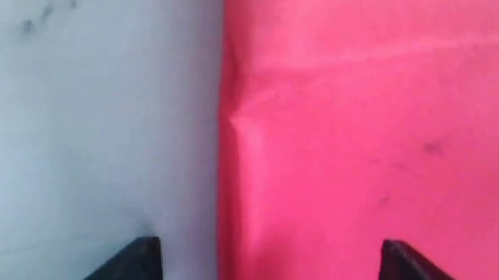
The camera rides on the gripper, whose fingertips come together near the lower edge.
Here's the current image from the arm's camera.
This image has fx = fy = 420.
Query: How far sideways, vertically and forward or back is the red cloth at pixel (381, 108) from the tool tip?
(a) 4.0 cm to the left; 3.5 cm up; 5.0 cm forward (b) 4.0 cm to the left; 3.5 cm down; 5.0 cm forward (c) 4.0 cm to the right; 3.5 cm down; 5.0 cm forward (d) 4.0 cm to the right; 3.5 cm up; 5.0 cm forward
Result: (d) 4.0 cm to the right; 3.5 cm up; 5.0 cm forward
